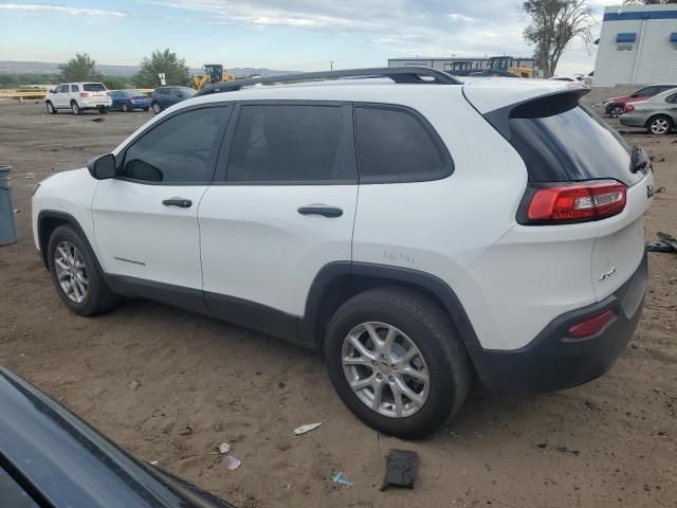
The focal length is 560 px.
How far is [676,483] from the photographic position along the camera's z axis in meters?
2.67

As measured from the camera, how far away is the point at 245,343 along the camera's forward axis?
4.19m

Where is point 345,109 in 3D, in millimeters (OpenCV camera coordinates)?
(38, -796, 3100)

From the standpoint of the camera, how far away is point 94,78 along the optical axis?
215 ft

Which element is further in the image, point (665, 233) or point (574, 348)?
point (665, 233)

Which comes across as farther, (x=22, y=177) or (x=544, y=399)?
(x=22, y=177)

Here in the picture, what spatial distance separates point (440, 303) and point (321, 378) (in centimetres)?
124

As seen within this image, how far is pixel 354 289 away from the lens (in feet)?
10.4

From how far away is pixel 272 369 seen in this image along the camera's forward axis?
12.5 ft

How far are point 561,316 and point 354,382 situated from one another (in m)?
1.16

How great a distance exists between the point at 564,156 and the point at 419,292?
932mm

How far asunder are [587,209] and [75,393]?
3.20 meters

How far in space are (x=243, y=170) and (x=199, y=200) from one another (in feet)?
1.19

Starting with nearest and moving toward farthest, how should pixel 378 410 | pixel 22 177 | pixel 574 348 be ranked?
1. pixel 574 348
2. pixel 378 410
3. pixel 22 177

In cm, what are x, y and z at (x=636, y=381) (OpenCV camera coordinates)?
(186, 80, 351)

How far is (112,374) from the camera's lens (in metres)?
3.84

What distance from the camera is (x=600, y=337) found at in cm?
254

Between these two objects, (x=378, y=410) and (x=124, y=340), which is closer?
(x=378, y=410)

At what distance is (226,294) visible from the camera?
358cm

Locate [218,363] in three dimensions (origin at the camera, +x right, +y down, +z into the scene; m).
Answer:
(-0.84, 0.76, 3.93)

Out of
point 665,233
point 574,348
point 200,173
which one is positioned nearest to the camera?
point 574,348

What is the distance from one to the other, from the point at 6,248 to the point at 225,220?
185 inches

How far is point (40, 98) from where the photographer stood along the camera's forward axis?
48156 mm
